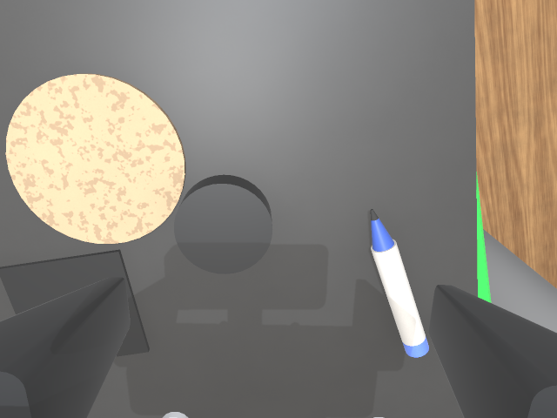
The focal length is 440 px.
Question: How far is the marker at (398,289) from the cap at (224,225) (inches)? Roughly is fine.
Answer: 4 inches.

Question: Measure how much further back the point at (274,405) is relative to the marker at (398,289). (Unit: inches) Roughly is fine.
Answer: 2 inches.

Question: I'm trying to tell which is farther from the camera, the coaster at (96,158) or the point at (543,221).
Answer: The point at (543,221).

